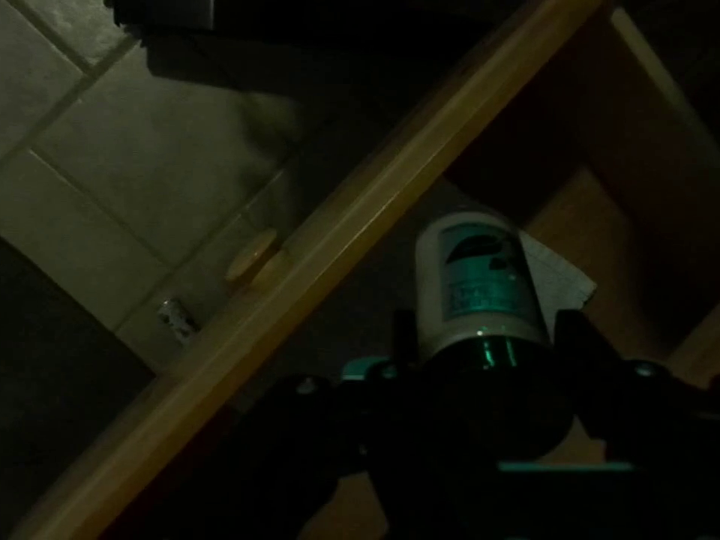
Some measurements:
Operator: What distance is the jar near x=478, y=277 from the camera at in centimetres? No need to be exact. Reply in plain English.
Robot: From where the picture was taken, the jar near x=478, y=277 is about 17cm away.
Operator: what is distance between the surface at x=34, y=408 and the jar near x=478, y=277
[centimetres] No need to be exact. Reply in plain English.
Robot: The distance of the surface at x=34, y=408 from the jar near x=478, y=277 is about 103cm.
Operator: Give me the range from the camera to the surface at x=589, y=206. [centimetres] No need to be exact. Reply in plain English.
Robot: From where the picture was taken, the surface at x=589, y=206 is about 44cm away.
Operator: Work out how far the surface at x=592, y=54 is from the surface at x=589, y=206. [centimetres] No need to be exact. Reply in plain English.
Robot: The segment joining the surface at x=592, y=54 and the surface at x=589, y=206 has a length of 15cm.
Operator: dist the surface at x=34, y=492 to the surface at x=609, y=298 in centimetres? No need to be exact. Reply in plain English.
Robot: The surface at x=34, y=492 and the surface at x=609, y=298 are 101cm apart.
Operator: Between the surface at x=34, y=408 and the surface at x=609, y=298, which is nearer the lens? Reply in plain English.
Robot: Between the surface at x=609, y=298 and the surface at x=34, y=408, the one more in the foreground is the surface at x=609, y=298.
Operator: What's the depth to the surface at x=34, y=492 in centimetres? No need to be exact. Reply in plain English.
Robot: From the viewpoint of this photo, the surface at x=34, y=492 is 99cm away.
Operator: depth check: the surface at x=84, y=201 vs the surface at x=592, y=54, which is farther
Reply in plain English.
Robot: Between the surface at x=592, y=54 and the surface at x=84, y=201, the one that lies farther from the camera is the surface at x=84, y=201.
